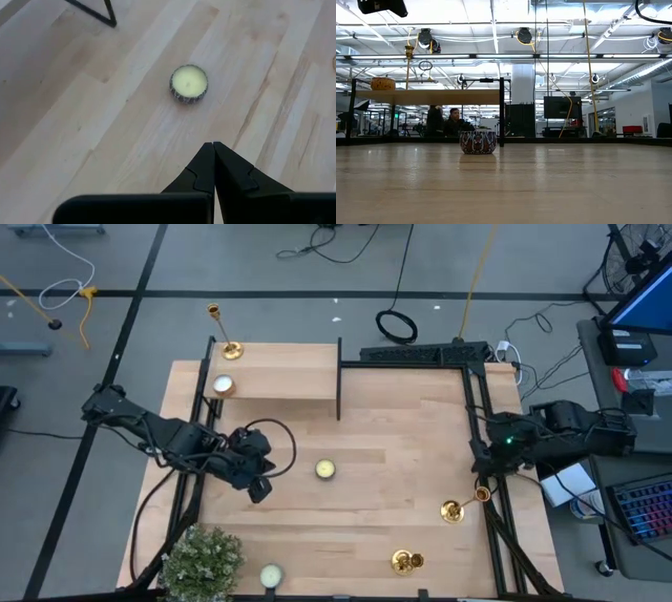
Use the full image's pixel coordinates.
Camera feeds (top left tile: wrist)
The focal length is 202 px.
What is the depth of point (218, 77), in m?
0.367
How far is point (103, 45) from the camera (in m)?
0.352
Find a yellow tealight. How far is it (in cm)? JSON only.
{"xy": [190, 83], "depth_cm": 32.5}
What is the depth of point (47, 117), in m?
0.308
